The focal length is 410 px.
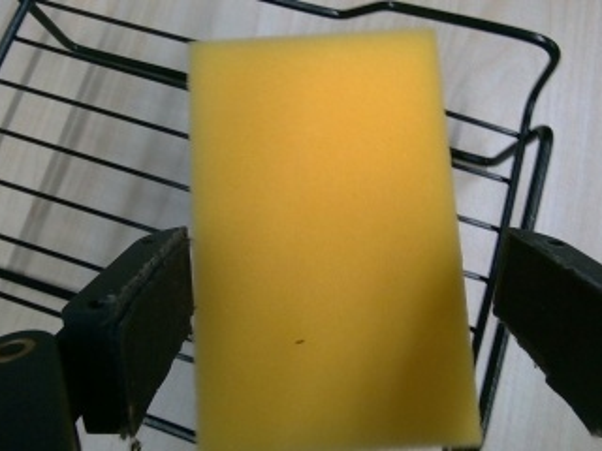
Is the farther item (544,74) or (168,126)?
(168,126)

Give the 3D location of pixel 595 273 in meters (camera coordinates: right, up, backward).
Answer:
(0.053, -0.009, -0.072)

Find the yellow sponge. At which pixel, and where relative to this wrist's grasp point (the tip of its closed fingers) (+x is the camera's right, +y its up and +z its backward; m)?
(330,254), offset (-0.005, 0.000, 0.012)

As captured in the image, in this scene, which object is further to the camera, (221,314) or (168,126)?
(168,126)

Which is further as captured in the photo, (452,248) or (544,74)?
(544,74)

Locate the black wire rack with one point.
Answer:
(14, 186)

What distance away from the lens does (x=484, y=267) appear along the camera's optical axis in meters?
0.167

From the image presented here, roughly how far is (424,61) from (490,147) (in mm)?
84

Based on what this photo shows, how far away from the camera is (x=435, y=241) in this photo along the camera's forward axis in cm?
10.1

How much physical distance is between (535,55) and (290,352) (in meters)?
0.172

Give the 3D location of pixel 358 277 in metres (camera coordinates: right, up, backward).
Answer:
(0.014, -0.013, -0.101)

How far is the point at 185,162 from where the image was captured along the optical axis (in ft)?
0.583

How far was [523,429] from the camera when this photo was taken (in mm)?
156

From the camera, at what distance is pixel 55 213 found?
0.176 meters

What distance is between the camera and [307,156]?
0.345 ft

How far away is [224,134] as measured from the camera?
0.107m

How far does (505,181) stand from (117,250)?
0.535 ft

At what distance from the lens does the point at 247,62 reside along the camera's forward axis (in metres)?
0.109

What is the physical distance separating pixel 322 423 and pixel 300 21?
6.58 inches
